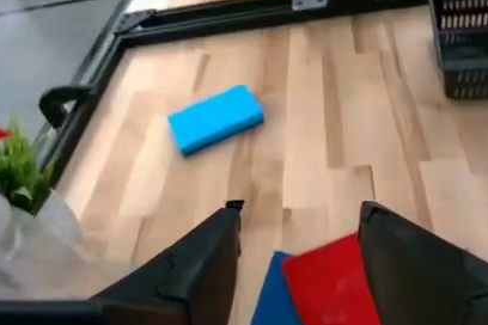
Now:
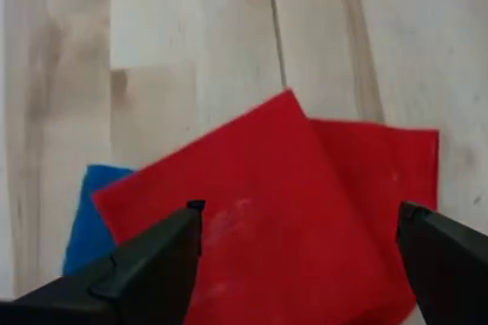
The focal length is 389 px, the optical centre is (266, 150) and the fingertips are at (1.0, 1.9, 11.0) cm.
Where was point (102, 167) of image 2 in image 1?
[281, 253]
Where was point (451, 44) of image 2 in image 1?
[476, 204]
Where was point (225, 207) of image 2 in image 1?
[346, 277]
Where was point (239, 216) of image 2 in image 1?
[354, 283]
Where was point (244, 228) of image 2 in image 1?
[357, 289]
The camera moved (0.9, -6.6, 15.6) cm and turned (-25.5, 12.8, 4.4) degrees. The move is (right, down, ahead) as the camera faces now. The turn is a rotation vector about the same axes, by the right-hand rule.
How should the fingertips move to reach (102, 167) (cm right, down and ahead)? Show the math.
Same point in image 1: (281, 253)
Lens distortion: small
With the camera's turn undone = (281, 253) rotated by (25.5, -12.8, -4.4) degrees = (193, 78)
Parallax in x = 193 - 102 = 91 px
Pixels from centre = 193 - 266 = -73 px
Depth = (focal length * move right - pixels from centre * move ahead) / parallax = (389 * 0.9 - (-73) * 15.6) / 91 = (350.1 - (-1138.8)) / 91 = 1488.9 / 91 = 16.4 cm
Right of the camera = (x - centre x) * depth / focal length = (102 - 266) * 16.4 / 389 = -6.9 cm
Down from the camera = (y - centre y) * depth / focal length = (167 - 150) * 16.4 / 389 = 0.7 cm
Offset = (right, down, depth) - fingertips = (-6.9, 0.7, 16.4) - (1.0, 1.9, 11.0) = (-7.9, -1.2, 5.4) cm
Between the fingers? no
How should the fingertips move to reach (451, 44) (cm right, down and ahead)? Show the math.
Same point in image 1: (476, 204)
Lens distortion: small
With the camera's turn undone = (476, 204) rotated by (25.5, -12.8, -4.4) degrees = (377, 16)
Parallax in x = 377 - 451 = -74 px
Pixels from centre = 377 - 266 = 111 px
Depth = (focal length * move right - pixels from centre * move ahead) / parallax = (389 * 0.9 - 111 * 15.6) / (-74) = (350.1 - 1731.6) / (-74) = -1381.5 / (-74) = 18.7 cm
Right of the camera = (x - centre x) * depth / focal length = (451 - 266) * 18.7 / 389 = 8.9 cm
Down from the camera = (y - centre y) * depth / focal length = (44 - 150) * 18.7 / 389 = -5.1 cm
Offset = (right, down, depth) - fingertips = (8.9, -5.1, 18.7) - (1.0, 1.9, 11.0) = (7.9, -7.0, 7.7) cm
Between the fingers? no
